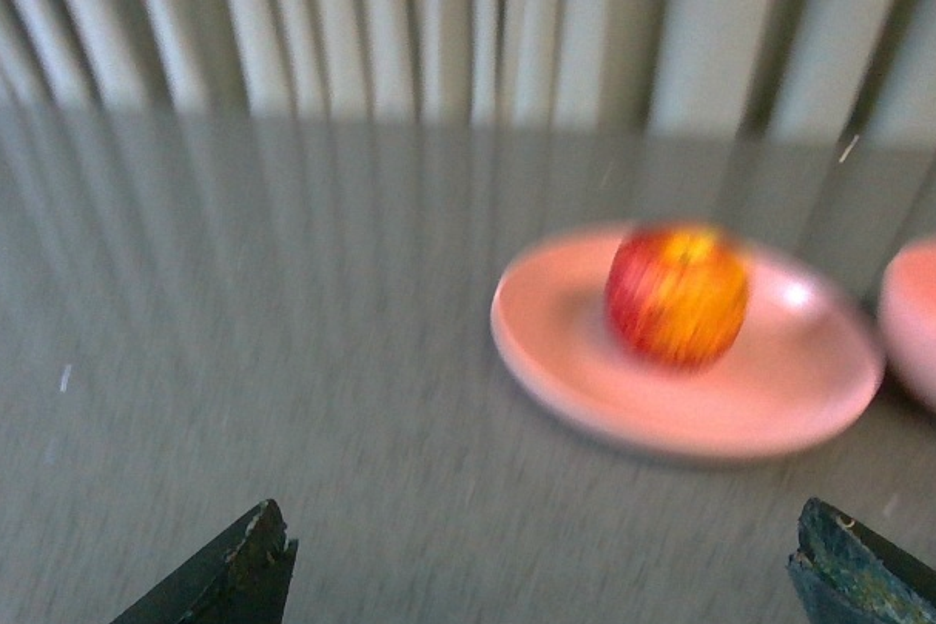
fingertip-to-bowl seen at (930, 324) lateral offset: Right 20 centimeters
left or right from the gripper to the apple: Right
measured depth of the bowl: 27 centimeters
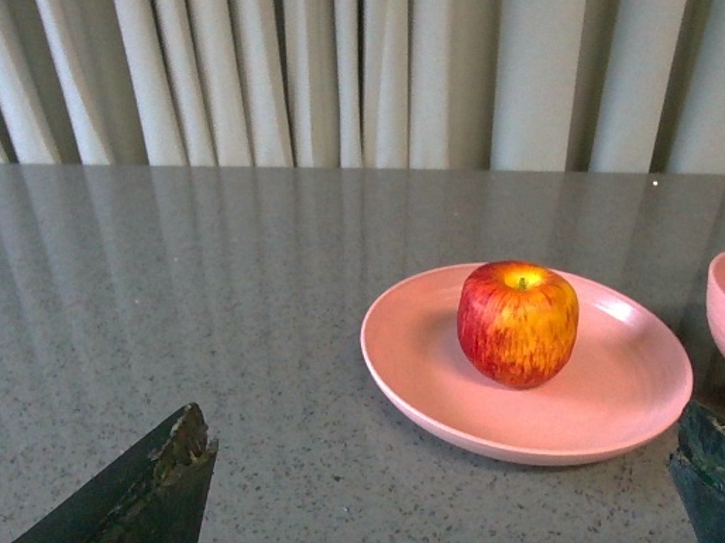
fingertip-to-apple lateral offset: Right 7 centimeters
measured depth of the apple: 30 centimeters
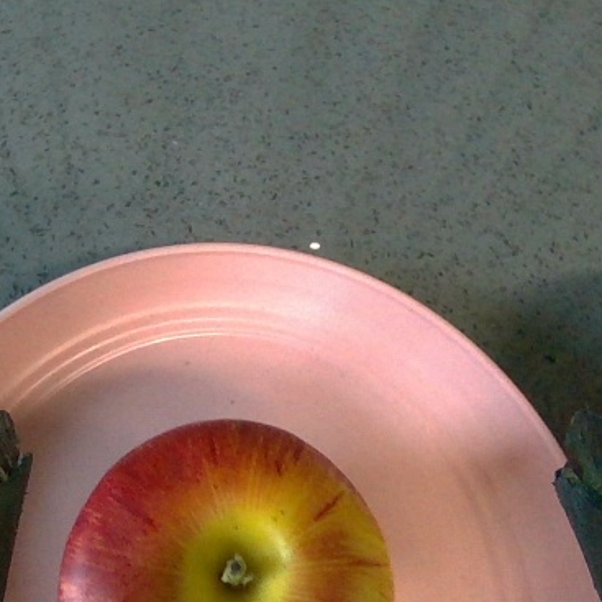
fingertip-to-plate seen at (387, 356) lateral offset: Right 4 centimeters
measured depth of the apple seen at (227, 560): 12 centimeters
